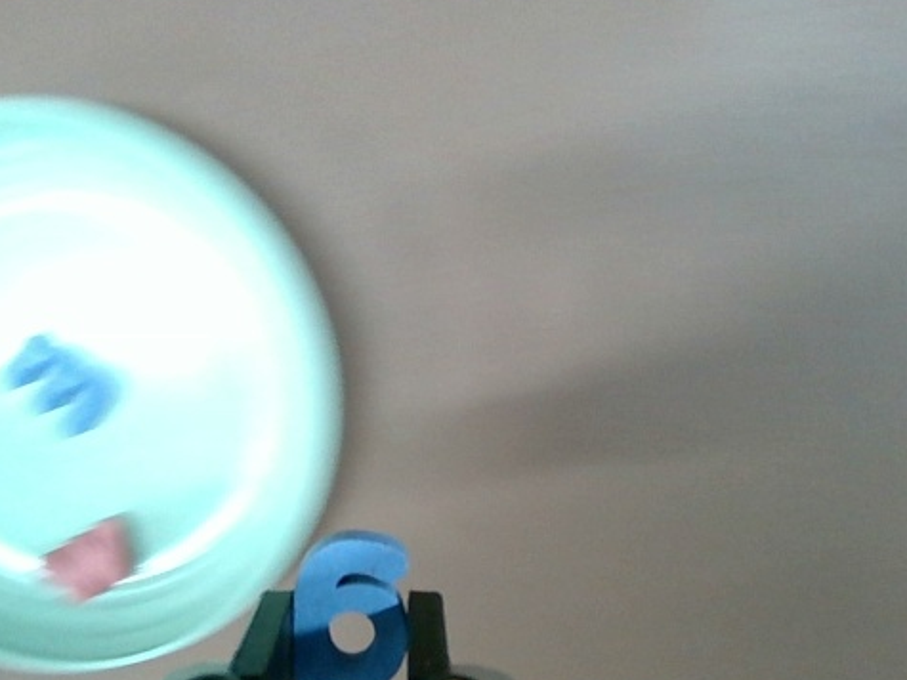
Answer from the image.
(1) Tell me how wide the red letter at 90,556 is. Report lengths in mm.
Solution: around 23 millimeters
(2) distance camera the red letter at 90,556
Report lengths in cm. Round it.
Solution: around 28 centimeters
